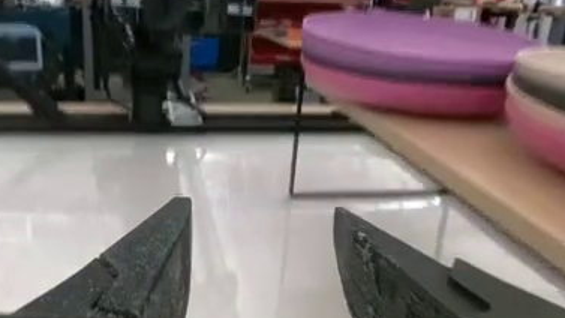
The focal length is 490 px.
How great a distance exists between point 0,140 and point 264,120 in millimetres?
401

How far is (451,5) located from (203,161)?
3.44 m

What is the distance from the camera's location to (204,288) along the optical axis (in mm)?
390

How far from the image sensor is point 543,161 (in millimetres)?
294

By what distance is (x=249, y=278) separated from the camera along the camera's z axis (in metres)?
0.41

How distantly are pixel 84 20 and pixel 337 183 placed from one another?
93.80 inches

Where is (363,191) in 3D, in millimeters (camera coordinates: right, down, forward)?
(92, 37, 596)

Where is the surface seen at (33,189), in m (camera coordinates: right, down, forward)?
(-0.278, 0.035, 0.510)

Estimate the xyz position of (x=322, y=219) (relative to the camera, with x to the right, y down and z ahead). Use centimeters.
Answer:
(4.0, 6.3, 52.2)

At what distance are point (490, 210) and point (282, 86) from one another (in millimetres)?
2983

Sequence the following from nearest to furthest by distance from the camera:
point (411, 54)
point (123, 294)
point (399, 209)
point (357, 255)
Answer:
1. point (123, 294)
2. point (357, 255)
3. point (411, 54)
4. point (399, 209)

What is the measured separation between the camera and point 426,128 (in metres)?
0.34

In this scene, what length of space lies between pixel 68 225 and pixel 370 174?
1.238 feet

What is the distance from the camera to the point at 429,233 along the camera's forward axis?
1.701ft

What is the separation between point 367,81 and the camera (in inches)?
14.06

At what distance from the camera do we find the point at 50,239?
42.4cm

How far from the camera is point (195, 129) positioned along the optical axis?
0.74 m

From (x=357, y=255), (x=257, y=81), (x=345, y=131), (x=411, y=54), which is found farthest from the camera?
(x=257, y=81)

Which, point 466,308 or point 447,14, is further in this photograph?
point 447,14

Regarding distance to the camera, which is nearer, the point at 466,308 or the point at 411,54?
the point at 466,308

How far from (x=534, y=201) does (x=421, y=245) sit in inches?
10.13

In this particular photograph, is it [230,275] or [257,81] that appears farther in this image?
[257,81]

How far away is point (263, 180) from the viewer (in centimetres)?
59.5
